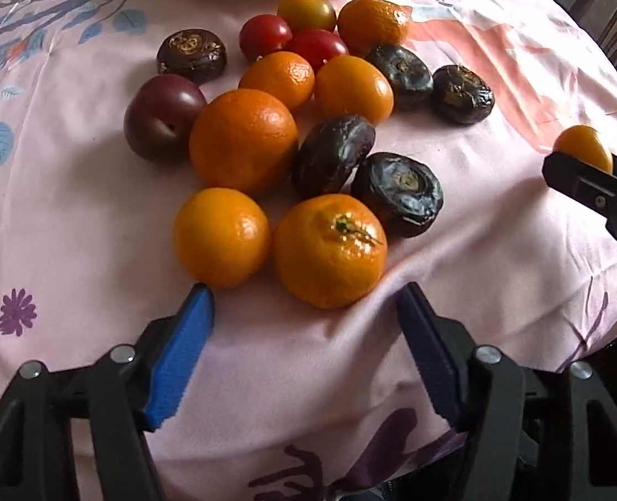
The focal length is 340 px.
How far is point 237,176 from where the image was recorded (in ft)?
0.402

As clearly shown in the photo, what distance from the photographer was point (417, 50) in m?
0.196

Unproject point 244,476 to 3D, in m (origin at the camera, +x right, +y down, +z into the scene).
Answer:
(-0.022, 0.083, 0.102)

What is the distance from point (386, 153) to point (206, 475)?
145 mm

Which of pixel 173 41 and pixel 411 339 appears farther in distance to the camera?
pixel 173 41

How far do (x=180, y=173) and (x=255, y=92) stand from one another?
0.052 metres

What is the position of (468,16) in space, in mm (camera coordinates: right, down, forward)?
(140, -193, 217)

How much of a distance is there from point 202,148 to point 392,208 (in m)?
0.076

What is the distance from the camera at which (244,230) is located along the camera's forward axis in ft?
0.368

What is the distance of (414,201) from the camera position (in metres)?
0.131

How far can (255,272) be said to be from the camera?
118 mm

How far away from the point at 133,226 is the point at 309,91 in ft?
0.328

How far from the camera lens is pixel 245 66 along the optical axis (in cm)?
17.2

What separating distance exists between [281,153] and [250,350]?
0.242 feet

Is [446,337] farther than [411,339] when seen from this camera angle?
No

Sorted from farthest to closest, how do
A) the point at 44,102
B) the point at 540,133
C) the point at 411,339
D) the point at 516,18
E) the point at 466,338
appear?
1. the point at 516,18
2. the point at 540,133
3. the point at 44,102
4. the point at 411,339
5. the point at 466,338

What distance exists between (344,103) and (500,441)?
0.142m

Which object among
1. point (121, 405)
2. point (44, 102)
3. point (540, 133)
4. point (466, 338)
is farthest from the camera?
point (540, 133)

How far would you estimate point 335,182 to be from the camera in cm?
12.6

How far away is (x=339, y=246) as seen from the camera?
0.106 meters

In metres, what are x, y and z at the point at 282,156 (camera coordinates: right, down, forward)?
(-0.010, -0.035, 0.125)

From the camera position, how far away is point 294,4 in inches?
6.22

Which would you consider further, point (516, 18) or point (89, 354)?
point (516, 18)
